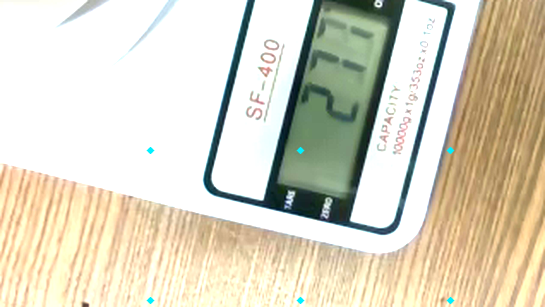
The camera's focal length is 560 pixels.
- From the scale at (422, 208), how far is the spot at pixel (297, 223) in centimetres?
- Roughly 3.5 cm.
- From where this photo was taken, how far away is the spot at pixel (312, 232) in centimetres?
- Roughly 15.5 cm.
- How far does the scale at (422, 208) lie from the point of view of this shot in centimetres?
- Roughly 15.3 cm.
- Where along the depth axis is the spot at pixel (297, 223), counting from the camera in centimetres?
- Roughly 15.5 cm.
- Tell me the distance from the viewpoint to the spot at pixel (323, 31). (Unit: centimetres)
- Roughly 15.2 cm.
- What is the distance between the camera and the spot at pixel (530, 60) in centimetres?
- Roughly 16.0 cm.
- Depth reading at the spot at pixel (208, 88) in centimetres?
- Roughly 15.5 cm.
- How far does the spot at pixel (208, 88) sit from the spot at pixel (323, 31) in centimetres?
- Roughly 3.5 cm.
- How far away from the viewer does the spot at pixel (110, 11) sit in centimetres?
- Roughly 14.7 cm.
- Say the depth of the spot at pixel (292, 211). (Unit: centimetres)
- Roughly 15.5 cm.
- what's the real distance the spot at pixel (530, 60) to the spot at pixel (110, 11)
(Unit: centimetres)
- Roughly 11.9 cm.
